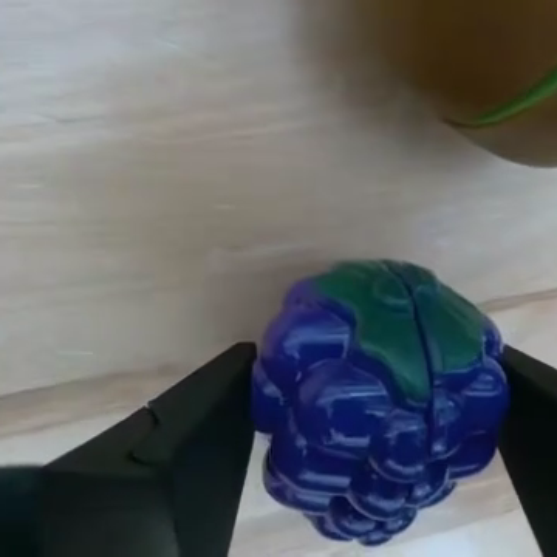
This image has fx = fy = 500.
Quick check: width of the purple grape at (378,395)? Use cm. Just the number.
4.5

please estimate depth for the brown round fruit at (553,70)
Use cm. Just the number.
7.2

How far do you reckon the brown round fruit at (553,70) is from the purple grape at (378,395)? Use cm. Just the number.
5.5

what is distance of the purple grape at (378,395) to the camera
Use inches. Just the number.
3.2

